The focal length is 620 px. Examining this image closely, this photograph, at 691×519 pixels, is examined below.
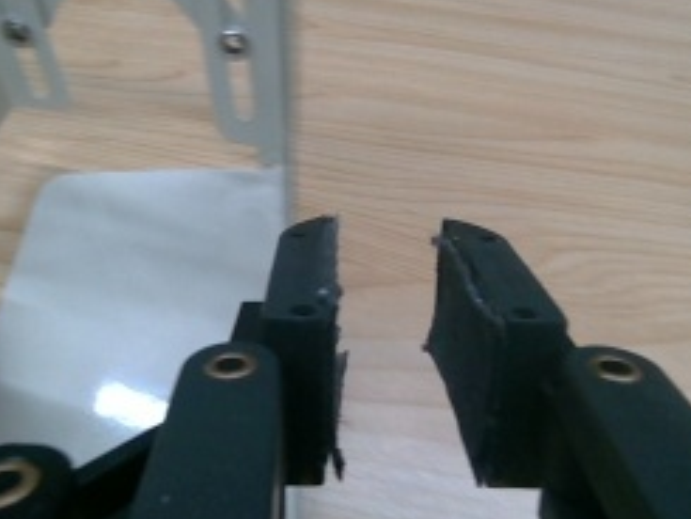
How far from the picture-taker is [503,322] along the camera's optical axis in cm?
7.6

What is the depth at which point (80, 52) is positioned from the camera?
0.936ft

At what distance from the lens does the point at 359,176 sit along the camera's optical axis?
0.229 meters

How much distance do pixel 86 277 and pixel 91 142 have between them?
7.2cm

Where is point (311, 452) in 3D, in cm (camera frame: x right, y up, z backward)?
(-0.4, -2.4, -7.7)

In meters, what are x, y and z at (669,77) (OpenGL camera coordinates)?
(0.153, 0.086, -0.288)

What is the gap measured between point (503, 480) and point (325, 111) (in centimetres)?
20.1

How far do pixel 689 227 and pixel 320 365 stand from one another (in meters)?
0.189

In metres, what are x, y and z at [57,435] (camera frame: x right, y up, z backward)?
(-0.073, -0.045, -0.155)

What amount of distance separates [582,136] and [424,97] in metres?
0.068

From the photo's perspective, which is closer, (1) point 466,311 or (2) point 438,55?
(1) point 466,311

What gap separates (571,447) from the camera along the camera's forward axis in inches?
2.82

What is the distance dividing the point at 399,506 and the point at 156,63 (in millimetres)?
225

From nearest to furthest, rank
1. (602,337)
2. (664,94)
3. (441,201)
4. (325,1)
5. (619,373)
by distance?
(619,373) < (602,337) < (441,201) < (664,94) < (325,1)

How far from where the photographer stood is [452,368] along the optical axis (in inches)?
3.65

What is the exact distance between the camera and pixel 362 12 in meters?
0.324

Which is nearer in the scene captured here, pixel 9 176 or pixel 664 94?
pixel 9 176

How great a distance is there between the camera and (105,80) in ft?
0.884

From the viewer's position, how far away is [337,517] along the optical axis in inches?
5.67

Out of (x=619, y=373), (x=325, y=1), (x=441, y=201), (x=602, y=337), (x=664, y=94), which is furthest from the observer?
(x=325, y=1)

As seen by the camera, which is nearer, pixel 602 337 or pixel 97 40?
pixel 602 337

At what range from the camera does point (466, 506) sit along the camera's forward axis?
0.147 meters

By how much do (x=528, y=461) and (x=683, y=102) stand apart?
9.85 inches
